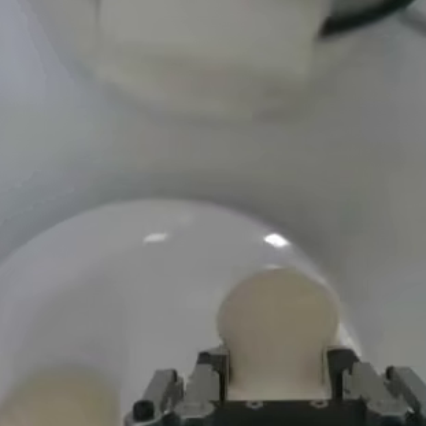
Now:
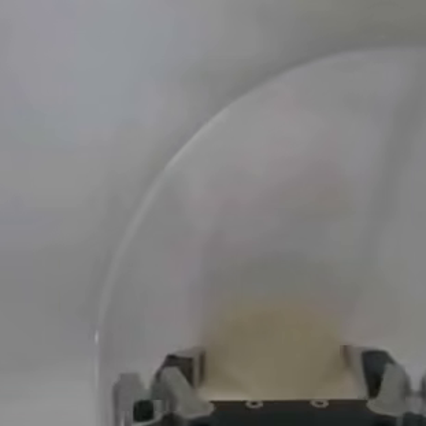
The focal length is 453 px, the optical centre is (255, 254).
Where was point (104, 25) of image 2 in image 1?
out of view
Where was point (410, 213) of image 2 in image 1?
[175, 307]
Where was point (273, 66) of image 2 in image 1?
[76, 202]
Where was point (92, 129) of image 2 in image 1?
out of view
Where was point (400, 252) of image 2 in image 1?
[168, 335]
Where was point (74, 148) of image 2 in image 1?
out of view
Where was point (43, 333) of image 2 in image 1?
out of view
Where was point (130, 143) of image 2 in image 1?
out of view
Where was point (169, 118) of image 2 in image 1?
out of view
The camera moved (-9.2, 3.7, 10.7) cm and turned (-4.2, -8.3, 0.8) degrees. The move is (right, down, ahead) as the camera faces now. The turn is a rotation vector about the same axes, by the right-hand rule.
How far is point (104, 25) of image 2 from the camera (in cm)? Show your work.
Match in image 1: out of view, so can't triangulate
Depth ≈ 22.6 cm
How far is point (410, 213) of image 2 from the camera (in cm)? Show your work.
Match in image 1: (175, 307)
Lens distortion: small
With the camera's turn undone = (175, 307) rotated by (4.2, 8.3, -0.8) degrees = (242, 274)
Disparity in x = 242 - 410 = -168 px
Pixels from centre = 242 - 255 = -13 px
Depth = (focal length * move right - pixels from centre * move ahead) / disparity = (453 * (-9.2) - (-13) * 10.7) / (-168) = (-4167.6 - (-139.1)) / (-168) = -4028.5 / (-168) = 24.0 cm
